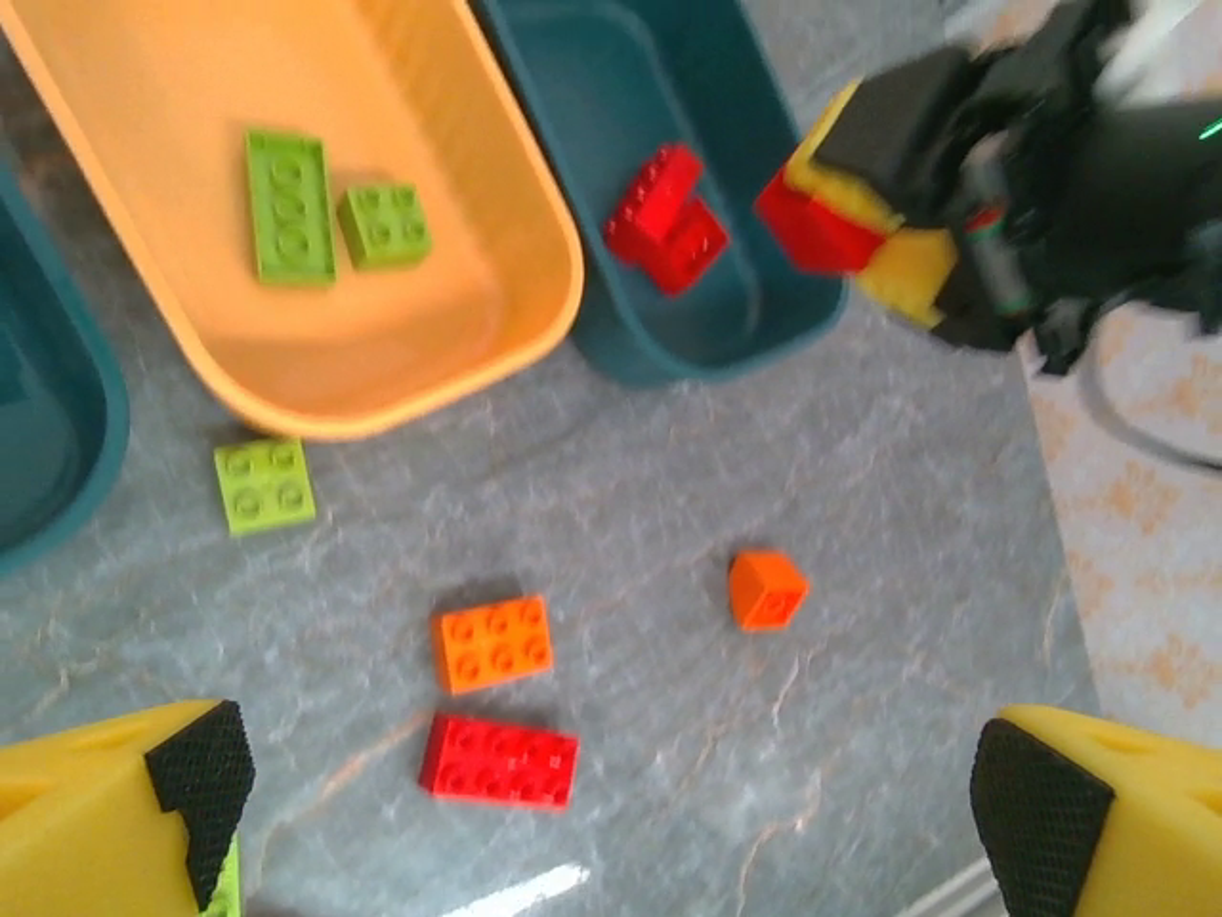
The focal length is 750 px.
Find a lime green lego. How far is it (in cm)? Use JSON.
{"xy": [264, 476], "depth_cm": 28.8}
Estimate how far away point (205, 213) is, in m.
0.308
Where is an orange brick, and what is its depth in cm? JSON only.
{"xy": [489, 644], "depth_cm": 32.3}
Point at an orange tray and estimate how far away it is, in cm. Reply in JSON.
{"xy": [155, 86], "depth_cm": 30.6}
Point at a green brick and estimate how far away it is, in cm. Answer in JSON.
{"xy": [384, 224], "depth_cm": 32.3}
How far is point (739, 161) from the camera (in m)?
0.441
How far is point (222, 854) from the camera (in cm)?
8.8
